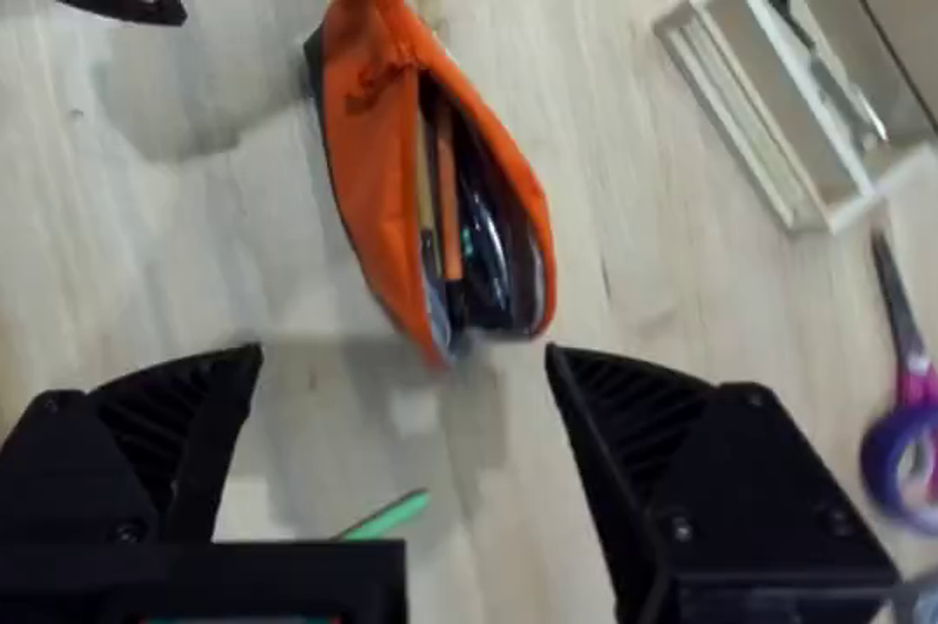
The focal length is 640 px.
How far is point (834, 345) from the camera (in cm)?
46.7
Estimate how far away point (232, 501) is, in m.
0.405
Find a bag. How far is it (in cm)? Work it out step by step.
Pixel: (434, 181)
Endpoints: (337, 206), (510, 138)
Size in pixels = √((510 - 337)² + (206 - 138)²) = 186 px
Actual size ≈ 10.8 cm
Depth = focal length × actual size / size in pixels = 640 × 10.8 / 186 = 37.2 cm
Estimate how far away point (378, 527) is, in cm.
41.0
